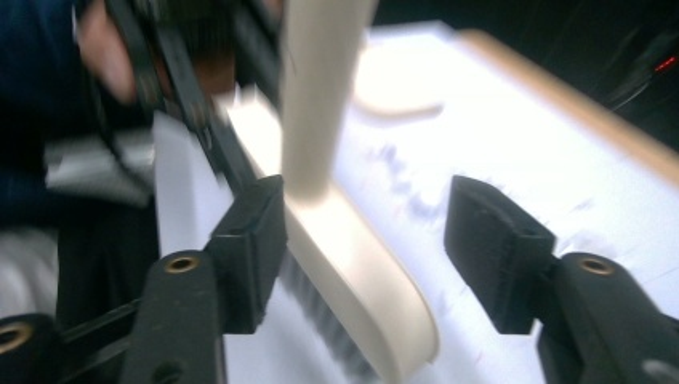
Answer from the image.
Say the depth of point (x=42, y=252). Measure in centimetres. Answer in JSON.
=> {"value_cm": 31.1}
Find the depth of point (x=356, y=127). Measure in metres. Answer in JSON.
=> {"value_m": 0.390}
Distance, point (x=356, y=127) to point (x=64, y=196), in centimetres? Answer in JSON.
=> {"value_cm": 29.1}
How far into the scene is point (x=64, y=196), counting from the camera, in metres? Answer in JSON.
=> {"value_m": 0.317}
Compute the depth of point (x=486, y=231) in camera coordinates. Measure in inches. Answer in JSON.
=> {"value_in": 3.3}
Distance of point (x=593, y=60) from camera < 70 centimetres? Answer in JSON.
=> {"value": false}
